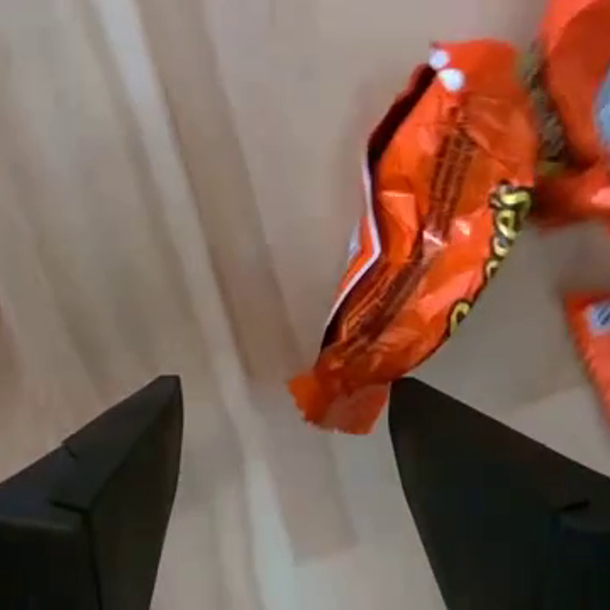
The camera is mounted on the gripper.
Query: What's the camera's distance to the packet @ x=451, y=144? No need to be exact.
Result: 4 in.
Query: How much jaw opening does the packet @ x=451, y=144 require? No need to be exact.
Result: 1 in.
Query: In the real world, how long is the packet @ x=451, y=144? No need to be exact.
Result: 3 in.
